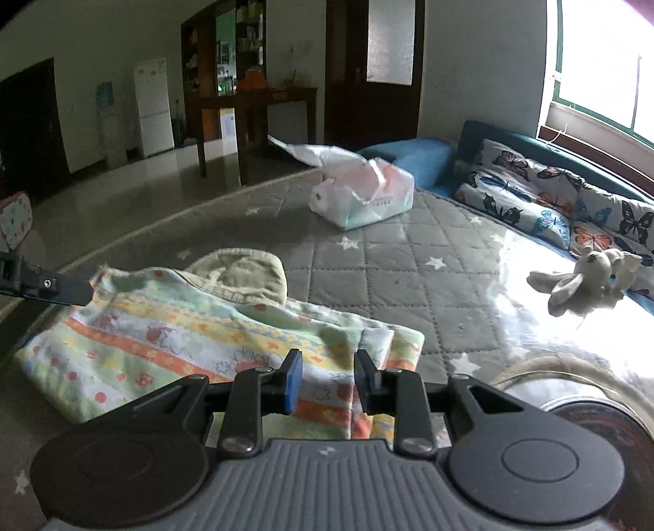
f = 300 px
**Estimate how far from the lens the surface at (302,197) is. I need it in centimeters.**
44.8 cm

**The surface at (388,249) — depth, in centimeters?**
33.6 cm

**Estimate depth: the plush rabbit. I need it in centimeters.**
26.9 cm

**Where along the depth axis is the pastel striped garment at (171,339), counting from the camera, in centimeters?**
18.8 cm

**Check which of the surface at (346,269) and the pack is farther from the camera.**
the pack

